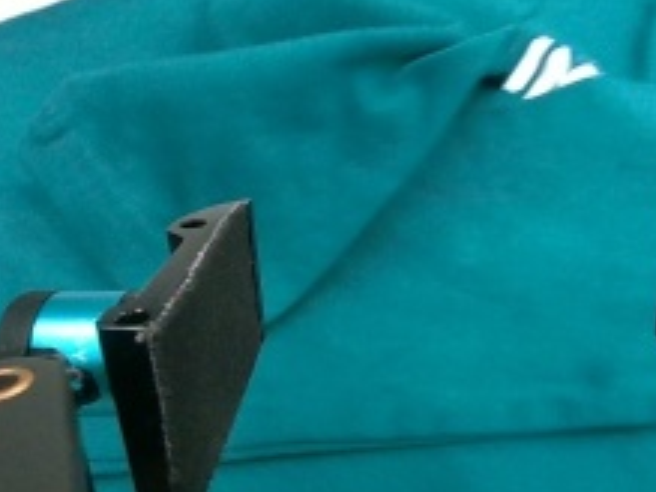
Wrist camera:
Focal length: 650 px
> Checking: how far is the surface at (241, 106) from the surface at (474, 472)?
The distance is about 14.3 cm.
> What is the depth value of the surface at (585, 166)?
Roughly 21.8 cm.
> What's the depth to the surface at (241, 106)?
Roughly 22.9 cm from the viewpoint.
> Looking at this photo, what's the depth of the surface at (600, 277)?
18.7 cm.
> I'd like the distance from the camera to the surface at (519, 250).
Somewhere near 19.9 cm.
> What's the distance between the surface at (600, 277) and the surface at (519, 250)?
~2.6 cm
